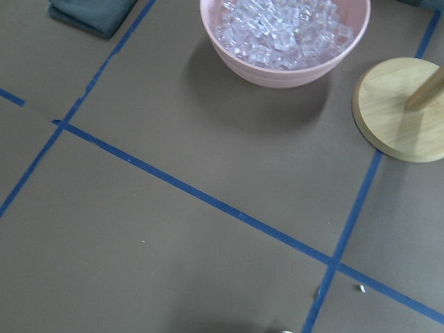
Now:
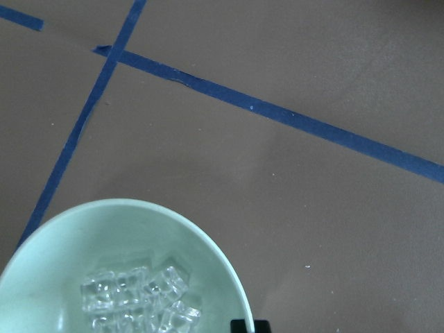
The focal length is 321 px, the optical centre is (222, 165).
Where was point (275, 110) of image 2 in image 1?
[140, 163]
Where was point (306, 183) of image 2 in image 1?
[149, 200]
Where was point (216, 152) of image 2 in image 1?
[107, 181]
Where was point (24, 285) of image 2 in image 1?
out of view
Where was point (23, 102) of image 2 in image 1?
[5, 144]
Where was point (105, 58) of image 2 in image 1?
[57, 126]
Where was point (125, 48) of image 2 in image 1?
[69, 122]
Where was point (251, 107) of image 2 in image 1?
[129, 160]
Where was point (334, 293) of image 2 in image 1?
[153, 255]
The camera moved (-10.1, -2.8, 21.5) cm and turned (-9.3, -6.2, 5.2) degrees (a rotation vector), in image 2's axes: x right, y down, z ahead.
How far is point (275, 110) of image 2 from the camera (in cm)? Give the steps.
In image 1: (140, 163)
Lens distortion: small
Corrected for the turn = (140, 163) rotated by (9.3, 6.2, -5.2) degrees = (173, 117)
Disparity in x = 173 - 275 = -102 px
Pixels from centre = 173 - 222 = -49 px
Depth = (focal length * move right - pixels from centre * move ahead) / disparity = (321 * (-10.1) - (-49) * 21.5) / (-102) = (-3242.1 - (-1053.5)) / (-102) = -2188.6 / (-102) = 21.5 cm
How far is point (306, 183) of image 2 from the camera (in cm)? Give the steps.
In image 1: (149, 200)
Lens distortion: small
Corrected for the turn = (149, 200) rotated by (9.3, 6.2, -5.2) degrees = (186, 152)
Disparity in x = 186 - 306 = -120 px
Pixels from centre = 186 - 222 = -36 px
Depth = (focal length * move right - pixels from centre * move ahead) / disparity = (321 * (-10.1) - (-36) * 21.5) / (-120) = (-3242.1 - (-774)) / (-120) = -2468.1 / (-120) = 20.6 cm
